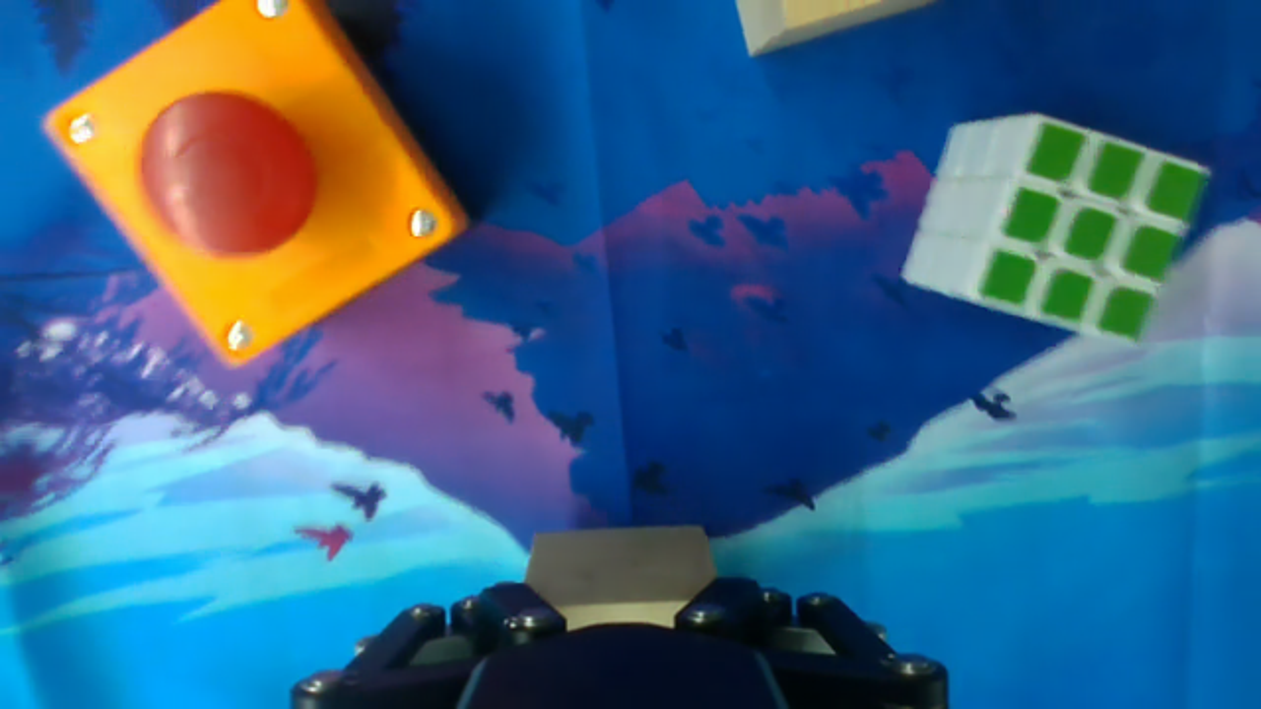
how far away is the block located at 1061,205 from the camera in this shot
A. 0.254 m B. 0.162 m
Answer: A
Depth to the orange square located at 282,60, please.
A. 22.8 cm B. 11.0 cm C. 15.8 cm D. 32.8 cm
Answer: A
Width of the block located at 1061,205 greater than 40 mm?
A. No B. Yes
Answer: B
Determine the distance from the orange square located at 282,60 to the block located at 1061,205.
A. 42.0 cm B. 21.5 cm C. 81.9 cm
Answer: B
